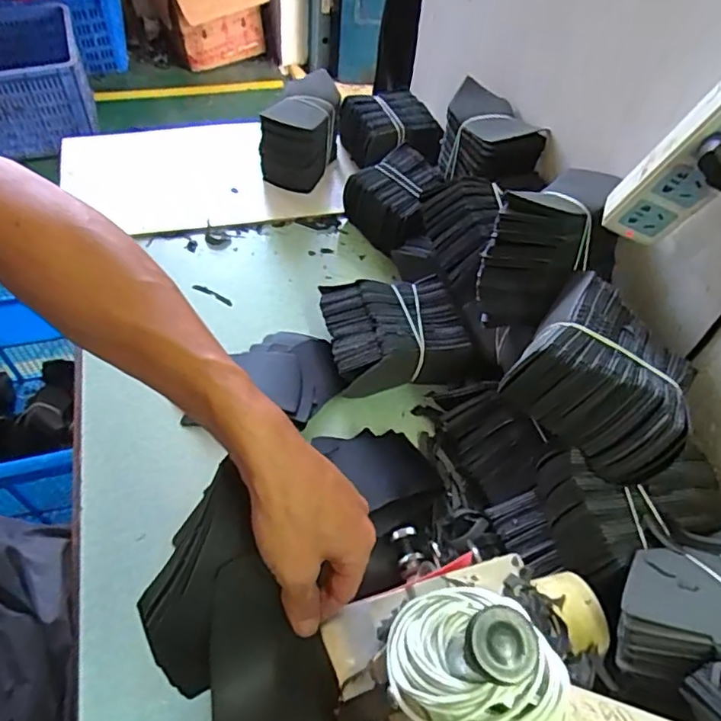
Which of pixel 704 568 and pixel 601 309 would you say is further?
pixel 601 309

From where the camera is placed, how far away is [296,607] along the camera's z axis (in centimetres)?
35.5

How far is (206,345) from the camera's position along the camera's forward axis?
34.3cm

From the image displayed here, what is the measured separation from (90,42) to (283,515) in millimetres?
2673

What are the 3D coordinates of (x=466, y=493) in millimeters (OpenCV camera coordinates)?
(108, 135, 594)

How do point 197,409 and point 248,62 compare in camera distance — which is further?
point 248,62

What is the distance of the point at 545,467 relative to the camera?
52.4 cm

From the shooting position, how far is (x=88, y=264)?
0.334m

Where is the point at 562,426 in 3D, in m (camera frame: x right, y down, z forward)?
(0.164, 0.053, 0.473)

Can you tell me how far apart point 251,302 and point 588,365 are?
1.448ft

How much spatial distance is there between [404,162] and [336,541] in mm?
590

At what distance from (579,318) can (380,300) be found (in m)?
0.246

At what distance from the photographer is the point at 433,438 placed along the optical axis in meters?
0.639

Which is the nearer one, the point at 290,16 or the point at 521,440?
the point at 521,440

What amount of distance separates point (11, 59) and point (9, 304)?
4.888 ft

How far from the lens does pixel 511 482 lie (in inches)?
21.93

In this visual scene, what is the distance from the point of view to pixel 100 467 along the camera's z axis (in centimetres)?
58.3

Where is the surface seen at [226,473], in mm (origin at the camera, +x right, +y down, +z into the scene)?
(-81, 68, 352)

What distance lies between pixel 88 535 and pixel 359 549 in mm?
315

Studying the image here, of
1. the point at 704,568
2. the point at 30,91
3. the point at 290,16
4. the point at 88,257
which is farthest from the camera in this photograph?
the point at 290,16

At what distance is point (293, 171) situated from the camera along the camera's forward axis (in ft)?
2.715

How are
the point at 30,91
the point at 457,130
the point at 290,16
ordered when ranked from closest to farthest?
the point at 457,130
the point at 30,91
the point at 290,16

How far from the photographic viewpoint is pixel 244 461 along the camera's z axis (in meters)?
0.332
